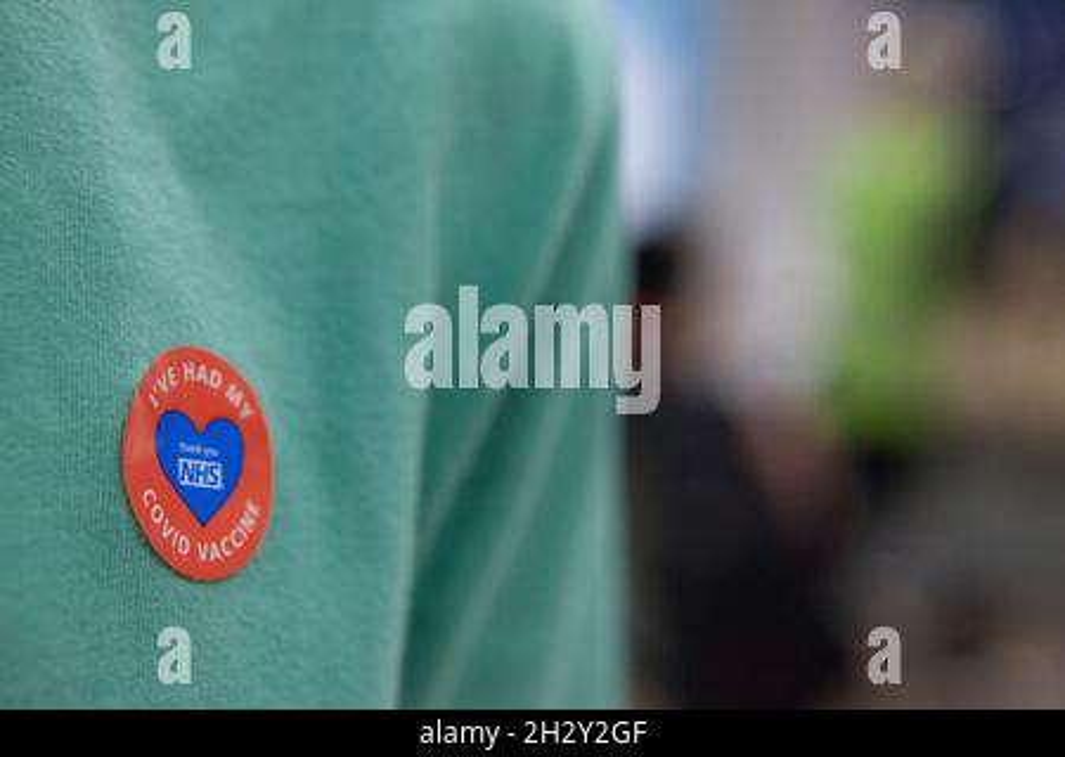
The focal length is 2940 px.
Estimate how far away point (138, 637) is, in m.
0.46
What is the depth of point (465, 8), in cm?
56.3
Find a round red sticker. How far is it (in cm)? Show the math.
Position in the image: (197, 464)
Edges: (183, 348), (211, 578)
Size in pixels = √((211 - 183)² + (578 - 348)²) = 232 px
Real size ≈ 3.8 cm
Depth = focal length · real size / size in pixels = 2940 · 3.8 / 232 = 48.2 cm
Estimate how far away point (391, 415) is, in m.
0.52
